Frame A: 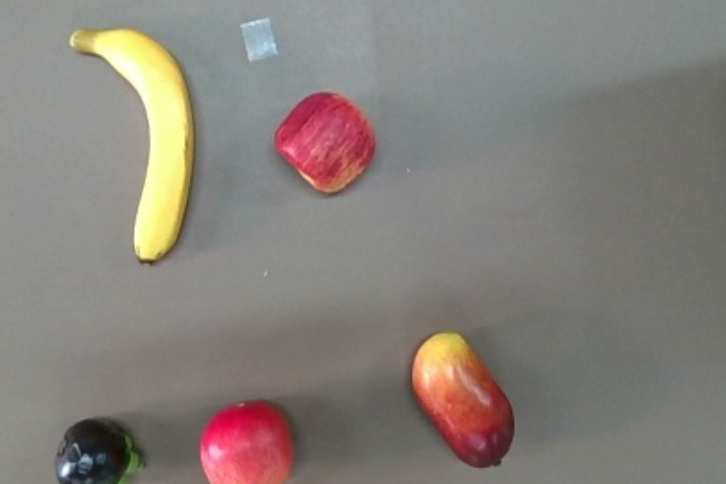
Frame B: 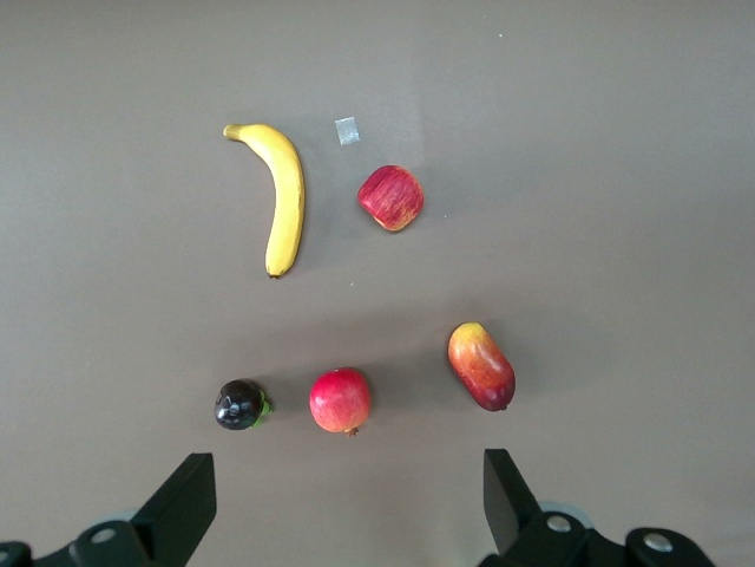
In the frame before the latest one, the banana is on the left.
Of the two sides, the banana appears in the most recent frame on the left.
